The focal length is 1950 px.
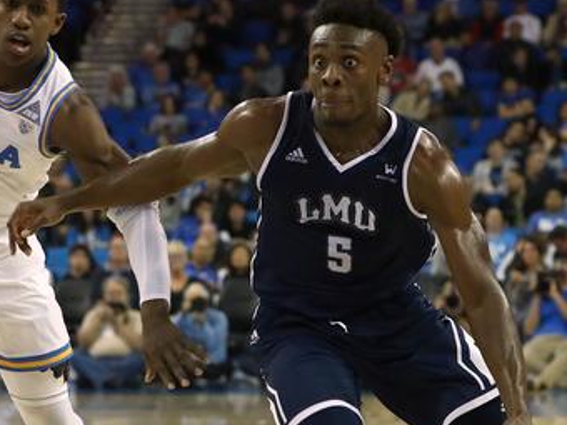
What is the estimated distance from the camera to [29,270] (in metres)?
6.70

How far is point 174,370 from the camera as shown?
5.60m

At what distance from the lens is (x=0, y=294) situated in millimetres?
6608

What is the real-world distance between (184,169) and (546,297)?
402 inches

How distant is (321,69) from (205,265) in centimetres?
1133

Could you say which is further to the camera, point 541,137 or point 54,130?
point 541,137

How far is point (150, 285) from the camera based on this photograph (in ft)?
19.7

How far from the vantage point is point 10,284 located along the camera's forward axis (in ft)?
21.7

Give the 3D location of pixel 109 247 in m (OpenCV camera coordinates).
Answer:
(-1.64, 0.33, 18.35)

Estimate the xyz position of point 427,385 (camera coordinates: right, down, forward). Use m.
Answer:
(0.45, 0.54, 6.02)

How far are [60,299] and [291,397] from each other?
11099 mm

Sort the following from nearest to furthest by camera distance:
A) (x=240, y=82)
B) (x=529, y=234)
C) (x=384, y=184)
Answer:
(x=384, y=184)
(x=529, y=234)
(x=240, y=82)

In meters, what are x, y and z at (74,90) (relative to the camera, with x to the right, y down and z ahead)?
(-0.70, -0.41, 6.58)

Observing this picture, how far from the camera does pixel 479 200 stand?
719 inches

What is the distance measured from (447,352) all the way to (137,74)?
662 inches

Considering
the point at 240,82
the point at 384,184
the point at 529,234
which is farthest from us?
the point at 240,82

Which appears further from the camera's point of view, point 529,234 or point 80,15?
point 80,15

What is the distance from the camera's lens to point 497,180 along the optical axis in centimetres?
1841

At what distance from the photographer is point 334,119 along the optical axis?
5.90m

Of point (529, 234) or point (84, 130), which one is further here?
point (529, 234)

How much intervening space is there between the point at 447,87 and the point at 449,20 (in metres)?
1.48

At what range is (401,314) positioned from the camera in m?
6.14

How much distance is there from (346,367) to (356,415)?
214mm
